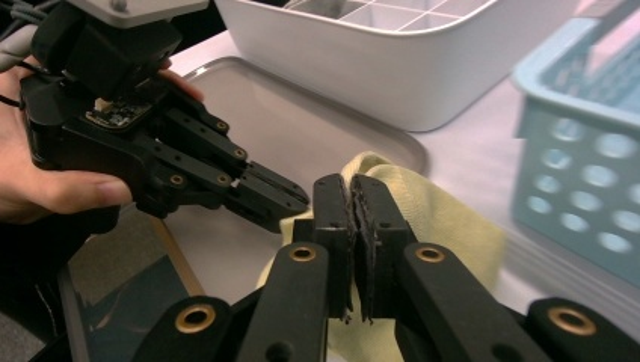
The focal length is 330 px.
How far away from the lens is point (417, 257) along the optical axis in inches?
2.62

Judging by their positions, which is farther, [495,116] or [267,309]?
[495,116]

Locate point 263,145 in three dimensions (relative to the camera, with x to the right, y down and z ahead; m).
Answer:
(-0.045, -0.029, 0.269)

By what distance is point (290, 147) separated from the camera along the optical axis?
260mm

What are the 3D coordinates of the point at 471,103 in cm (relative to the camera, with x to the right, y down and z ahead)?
(11.5, -5.8, 24.6)

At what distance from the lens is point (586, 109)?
0.355 ft

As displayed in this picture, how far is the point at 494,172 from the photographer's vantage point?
7.89 inches

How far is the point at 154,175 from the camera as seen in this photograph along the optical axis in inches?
5.82

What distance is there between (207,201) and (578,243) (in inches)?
6.91

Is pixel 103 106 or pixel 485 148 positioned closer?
pixel 103 106

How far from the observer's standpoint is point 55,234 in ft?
0.61

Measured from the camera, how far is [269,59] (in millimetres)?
341

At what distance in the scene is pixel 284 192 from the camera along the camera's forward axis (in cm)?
17.8

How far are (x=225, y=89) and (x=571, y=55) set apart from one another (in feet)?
0.99

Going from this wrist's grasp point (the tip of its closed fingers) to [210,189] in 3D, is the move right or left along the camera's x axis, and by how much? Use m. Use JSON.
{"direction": "left", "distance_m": 0.062}

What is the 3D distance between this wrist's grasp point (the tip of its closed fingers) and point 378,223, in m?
0.04

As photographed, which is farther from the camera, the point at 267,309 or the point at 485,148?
the point at 485,148

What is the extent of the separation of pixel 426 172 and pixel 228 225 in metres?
0.13

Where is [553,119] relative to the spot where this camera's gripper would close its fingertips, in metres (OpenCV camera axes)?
(0.079, -0.029, 0.010)

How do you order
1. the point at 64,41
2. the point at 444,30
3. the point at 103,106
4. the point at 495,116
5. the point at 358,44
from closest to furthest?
the point at 64,41
the point at 103,106
the point at 444,30
the point at 358,44
the point at 495,116

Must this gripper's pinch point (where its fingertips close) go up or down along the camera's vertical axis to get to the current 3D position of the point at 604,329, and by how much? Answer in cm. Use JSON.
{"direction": "down", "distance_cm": 1.6}

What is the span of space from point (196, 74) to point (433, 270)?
0.40 meters

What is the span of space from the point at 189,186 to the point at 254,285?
6.6cm

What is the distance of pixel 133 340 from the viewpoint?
17.4cm

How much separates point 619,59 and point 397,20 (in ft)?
0.51

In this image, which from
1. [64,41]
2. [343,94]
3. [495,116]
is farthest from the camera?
[343,94]

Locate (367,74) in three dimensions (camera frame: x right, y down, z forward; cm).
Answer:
(3.4, -7.4, 22.8)
